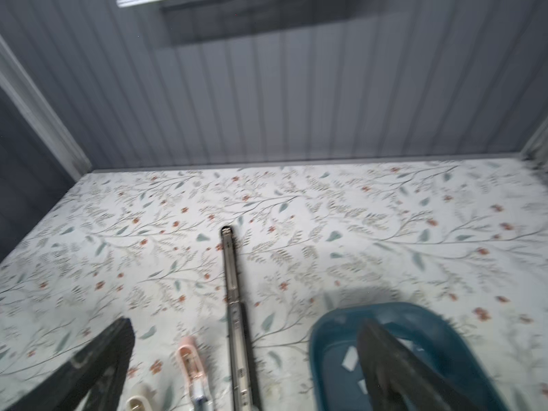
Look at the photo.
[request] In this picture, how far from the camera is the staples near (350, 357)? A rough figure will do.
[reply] approximately 31 cm
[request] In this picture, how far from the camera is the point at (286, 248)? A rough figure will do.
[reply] approximately 44 cm
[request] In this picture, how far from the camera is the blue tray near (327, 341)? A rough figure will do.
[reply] approximately 32 cm
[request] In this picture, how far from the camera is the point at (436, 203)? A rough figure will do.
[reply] approximately 48 cm
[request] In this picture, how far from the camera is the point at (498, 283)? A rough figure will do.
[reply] approximately 38 cm
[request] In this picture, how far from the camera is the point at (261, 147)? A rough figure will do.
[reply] approximately 62 cm
